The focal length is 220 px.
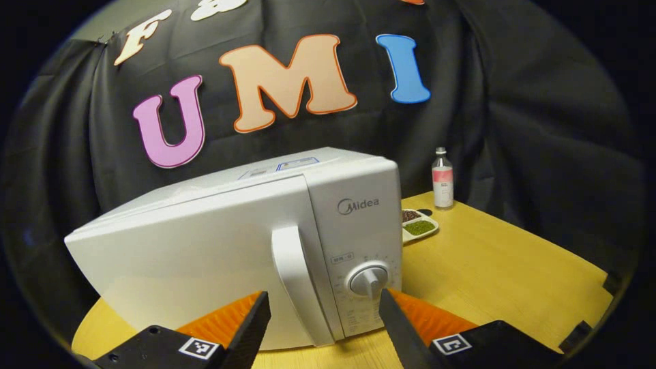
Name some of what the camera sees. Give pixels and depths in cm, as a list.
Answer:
- small bottle (443, 179): 49.7 cm
- wooden table (499, 270): 26.0 cm
- white microwave (213, 257): 14.3 cm

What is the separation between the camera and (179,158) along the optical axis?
55.4cm

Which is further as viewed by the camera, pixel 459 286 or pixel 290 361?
pixel 459 286

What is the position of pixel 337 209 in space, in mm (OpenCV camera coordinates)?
(7, 19, 143)

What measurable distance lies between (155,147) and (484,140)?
1.15 metres

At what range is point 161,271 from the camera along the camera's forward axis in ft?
0.46

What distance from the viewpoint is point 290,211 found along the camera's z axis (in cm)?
14.1

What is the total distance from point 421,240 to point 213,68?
757 millimetres

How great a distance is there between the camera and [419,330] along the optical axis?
0.08 metres

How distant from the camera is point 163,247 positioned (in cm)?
13.4

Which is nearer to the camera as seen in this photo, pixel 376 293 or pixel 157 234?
pixel 157 234

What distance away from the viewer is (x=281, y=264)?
126 mm

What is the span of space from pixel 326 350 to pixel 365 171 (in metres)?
0.24

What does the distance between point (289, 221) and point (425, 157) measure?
613 millimetres

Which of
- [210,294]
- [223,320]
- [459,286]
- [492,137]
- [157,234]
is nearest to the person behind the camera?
[223,320]

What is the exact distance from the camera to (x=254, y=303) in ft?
0.36

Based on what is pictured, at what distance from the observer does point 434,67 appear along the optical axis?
1.870 ft

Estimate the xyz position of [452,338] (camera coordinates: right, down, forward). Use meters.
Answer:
(0.055, 0.073, 0.059)
